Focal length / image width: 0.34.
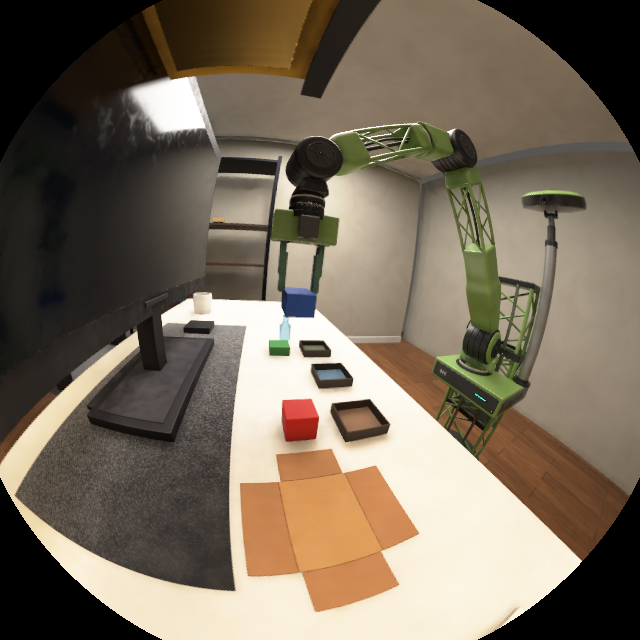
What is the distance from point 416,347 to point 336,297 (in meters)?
1.56

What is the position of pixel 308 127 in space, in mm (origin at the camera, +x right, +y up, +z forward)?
(-134, 2237, 1790)

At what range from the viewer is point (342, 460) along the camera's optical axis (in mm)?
295

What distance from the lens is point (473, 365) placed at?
0.70 m

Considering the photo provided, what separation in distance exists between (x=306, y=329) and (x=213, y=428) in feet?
2.20

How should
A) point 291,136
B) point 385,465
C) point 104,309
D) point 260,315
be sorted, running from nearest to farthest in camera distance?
point 104,309, point 385,465, point 260,315, point 291,136

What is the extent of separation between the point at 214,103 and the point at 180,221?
2152 mm

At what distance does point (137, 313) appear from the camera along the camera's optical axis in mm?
305

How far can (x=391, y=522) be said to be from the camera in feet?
0.58

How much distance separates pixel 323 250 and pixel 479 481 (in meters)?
0.50

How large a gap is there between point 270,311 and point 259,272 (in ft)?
5.03

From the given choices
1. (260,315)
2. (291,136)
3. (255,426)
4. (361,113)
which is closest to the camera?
(255,426)

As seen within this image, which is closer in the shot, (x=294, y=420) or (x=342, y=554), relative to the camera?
(x=342, y=554)

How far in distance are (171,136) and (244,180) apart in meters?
2.43

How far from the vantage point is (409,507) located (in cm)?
20.0

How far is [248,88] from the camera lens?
1.04 metres

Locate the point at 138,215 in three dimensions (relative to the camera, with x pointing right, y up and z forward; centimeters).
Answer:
(-32.2, 18.5, 25.2)

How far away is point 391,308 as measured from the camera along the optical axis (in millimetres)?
3219

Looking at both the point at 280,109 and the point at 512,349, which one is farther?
the point at 280,109

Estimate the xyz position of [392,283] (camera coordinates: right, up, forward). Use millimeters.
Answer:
(1100, 554, 3106)

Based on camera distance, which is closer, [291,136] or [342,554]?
[342,554]

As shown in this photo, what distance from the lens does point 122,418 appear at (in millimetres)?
235

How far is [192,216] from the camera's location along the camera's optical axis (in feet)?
1.77
